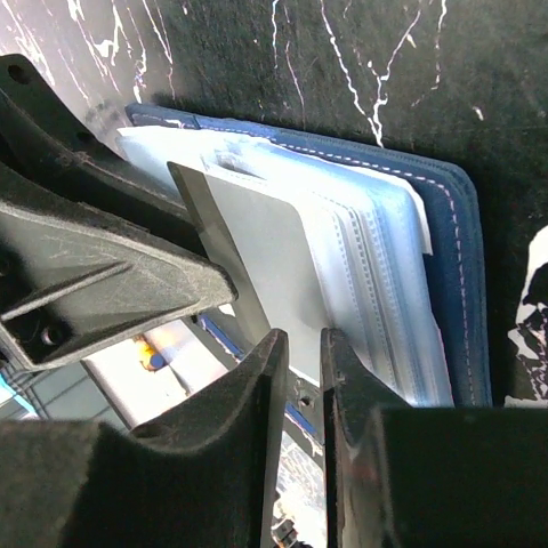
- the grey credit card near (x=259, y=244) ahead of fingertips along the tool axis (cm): 2
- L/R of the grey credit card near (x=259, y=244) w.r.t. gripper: left
